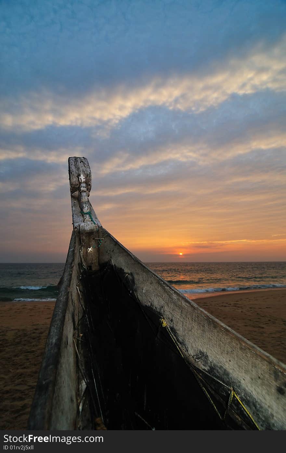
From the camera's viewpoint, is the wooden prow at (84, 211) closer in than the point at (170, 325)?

no

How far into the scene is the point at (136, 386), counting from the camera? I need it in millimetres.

1131 millimeters

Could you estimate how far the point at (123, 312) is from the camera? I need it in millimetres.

1351 millimeters

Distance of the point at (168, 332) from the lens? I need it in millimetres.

1180 millimeters

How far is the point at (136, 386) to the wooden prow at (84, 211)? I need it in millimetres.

1158 millimeters

